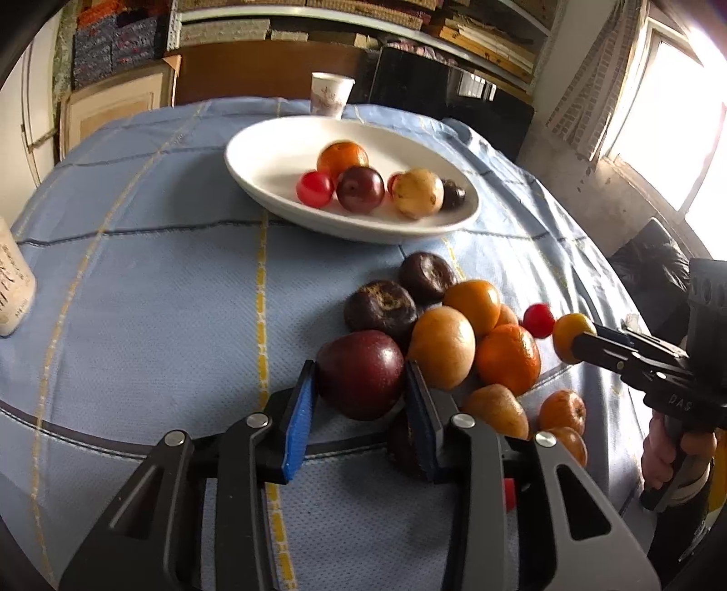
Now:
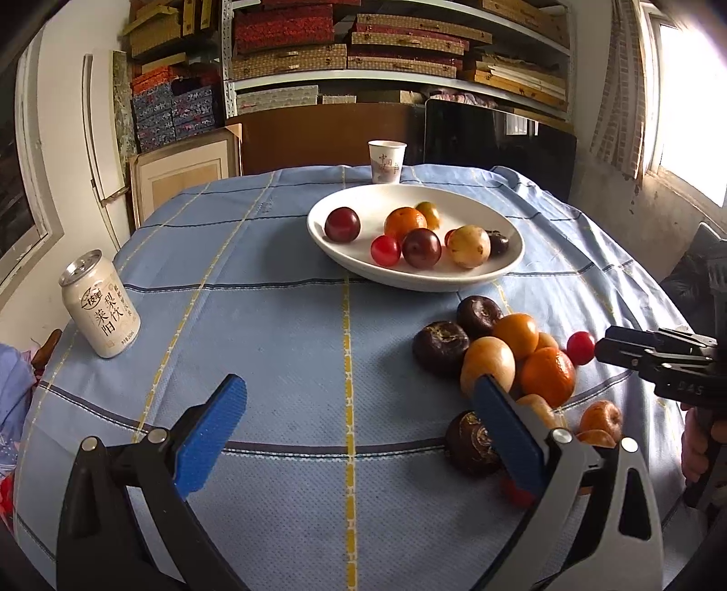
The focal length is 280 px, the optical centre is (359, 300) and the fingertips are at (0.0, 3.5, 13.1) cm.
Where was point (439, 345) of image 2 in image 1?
[379, 313]
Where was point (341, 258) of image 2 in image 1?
[260, 195]
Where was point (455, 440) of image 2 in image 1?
[401, 437]
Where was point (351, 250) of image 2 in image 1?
[272, 185]
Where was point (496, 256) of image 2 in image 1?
[449, 208]
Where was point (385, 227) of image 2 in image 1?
[318, 162]
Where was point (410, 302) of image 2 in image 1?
[341, 253]
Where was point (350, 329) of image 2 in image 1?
[265, 285]
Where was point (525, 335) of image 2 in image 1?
[486, 308]
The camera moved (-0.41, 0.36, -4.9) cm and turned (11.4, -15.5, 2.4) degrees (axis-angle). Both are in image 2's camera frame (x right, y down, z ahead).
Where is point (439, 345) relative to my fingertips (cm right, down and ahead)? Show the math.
Match in image 1: (379, 313)
Lens distortion: small
Corrected for the turn = (379, 313) rotated by (-11.4, 15.5, -2.4) degrees = (463, 370)
Shift in y = 370 - 345 = 25 px
Pixels from centre = 370 - 300 = 70 px
Depth = (focal length * move down - pixels from centre * move ahead) / shift = (280 * 0.36 - 70 * (-4.9)) / 25 = (100.8 - (-343)) / 25 = 443.8 / 25 = 17.8 cm
Right of the camera ≈ 5.3 cm
Down from the camera ≈ 3.0 cm
From the fingertips = (right, down, depth) - fingertips = (5.3, 3.0, 17.8) - (0.0, 3.5, 13.1) = (5.3, -0.5, 4.7) cm
Between the fingers? no
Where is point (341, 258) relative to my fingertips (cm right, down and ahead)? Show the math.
Match in image 1: (260, 195)
Lens distortion: small
Corrected for the turn = (260, 195) rotated by (-11.4, 15.5, -2.4) degrees = (340, 261)
Shift in y = 261 - 258 = 3 px, too small to triangulate
Estimated depth ≈ 24.2 cm
Right of the camera = (x - centre x) * depth / focal length = (341 - 359) * 24.2 / 280 = -1.6 cm
Down from the camera = (y - centre y) * depth / focal length = (258 - 300) * 24.2 / 280 = -3.6 cm
From the fingertips = (right, down, depth) - fingertips = (-1.6, -3.6, 24.2) - (0.0, 3.5, 13.1) = (-1.6, -7.1, 11.1) cm
Between the fingers? no
